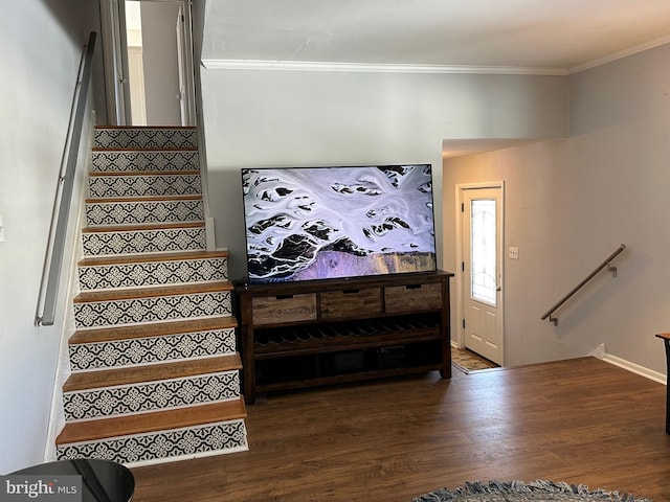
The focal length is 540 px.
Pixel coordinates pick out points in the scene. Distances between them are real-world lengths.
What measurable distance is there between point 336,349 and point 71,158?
207 cm

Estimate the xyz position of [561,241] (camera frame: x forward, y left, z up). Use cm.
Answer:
(478, -201, 9)

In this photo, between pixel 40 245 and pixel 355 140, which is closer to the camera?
pixel 40 245

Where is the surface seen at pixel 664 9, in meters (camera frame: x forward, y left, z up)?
(3.05, -1.86, 1.36)

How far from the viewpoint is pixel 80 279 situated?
3.46m

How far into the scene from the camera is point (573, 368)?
4129mm

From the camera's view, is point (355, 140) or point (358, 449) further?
point (355, 140)

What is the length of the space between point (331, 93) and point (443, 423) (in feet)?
8.12

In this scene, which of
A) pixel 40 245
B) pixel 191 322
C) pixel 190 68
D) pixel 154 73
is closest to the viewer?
pixel 40 245

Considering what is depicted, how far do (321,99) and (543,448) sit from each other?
109 inches

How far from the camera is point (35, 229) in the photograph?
2.66 metres

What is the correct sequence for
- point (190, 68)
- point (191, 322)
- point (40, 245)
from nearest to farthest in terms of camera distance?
point (40, 245), point (191, 322), point (190, 68)

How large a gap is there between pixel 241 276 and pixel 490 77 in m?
2.58

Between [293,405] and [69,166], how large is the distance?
201cm

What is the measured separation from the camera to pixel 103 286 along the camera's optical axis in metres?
3.50

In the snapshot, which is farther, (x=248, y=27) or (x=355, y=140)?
(x=355, y=140)

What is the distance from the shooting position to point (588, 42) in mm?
3672

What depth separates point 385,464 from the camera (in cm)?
275

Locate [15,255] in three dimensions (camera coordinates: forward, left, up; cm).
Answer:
(238, 141, -2)

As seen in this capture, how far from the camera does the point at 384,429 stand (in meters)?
3.15

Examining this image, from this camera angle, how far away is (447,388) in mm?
3783

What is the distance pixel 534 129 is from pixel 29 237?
12.7 ft

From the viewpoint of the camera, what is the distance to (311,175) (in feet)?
12.4
